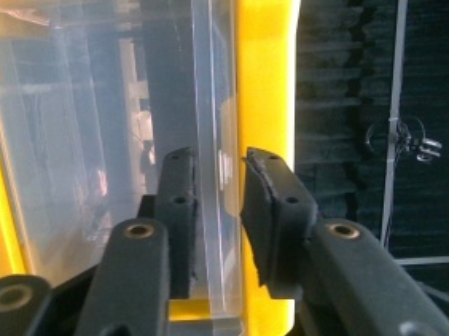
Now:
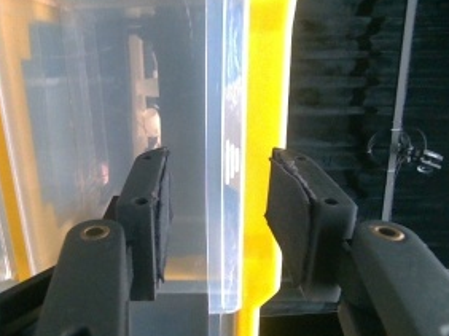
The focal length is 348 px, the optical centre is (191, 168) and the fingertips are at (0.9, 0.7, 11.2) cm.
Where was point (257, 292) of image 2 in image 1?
[268, 331]
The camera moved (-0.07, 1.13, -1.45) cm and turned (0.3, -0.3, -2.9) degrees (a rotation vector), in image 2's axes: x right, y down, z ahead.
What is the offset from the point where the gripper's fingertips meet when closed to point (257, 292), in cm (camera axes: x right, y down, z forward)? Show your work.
In image 1: (268, 331)
Lens distortion: small
With the camera's turn undone = (268, 331) rotated by (-0.3, 0.3, 2.9) degrees = (262, 337)
Disparity in y = 337 − 292 = 45 px
Pixels from centre = 337 − 168 = 169 px
Depth = (focal length × move down − pixels from centre × move ahead) / disparity = (348 × 1.13 − 169 × (-1.45)) / 45 = (393.24 − (-245.05)) / 45 = 638.29 / 45 = 14.2 cm
Right of the camera = (x − centre x) × depth / focal length = (257 − 191) × 14.2 / 348 = 2.7 cm
Down from the camera = (y − centre y) × depth / focal length = (292 − 168) × 14.2 / 348 = 5.1 cm
Offset = (right, down, depth) − fingertips = (2.7, 5.1, 14.2) − (0.9, 0.7, 11.2) = (1.8, 4.4, 3.0) cm
Between the fingers? no
